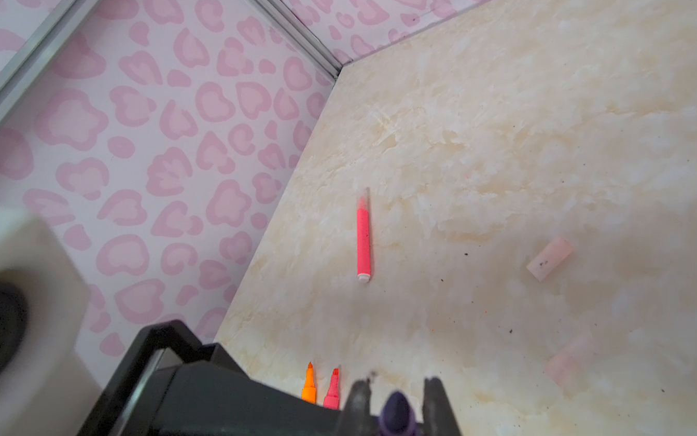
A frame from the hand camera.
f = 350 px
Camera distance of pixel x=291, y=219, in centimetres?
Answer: 63.0 centimetres
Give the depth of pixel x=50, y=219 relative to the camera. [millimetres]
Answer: 595 millimetres
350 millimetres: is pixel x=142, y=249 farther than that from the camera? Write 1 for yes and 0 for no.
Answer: 1
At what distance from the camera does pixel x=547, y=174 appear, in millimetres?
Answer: 298 millimetres
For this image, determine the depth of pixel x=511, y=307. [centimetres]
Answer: 27.5 centimetres
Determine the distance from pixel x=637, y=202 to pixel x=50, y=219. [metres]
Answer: 0.754 metres
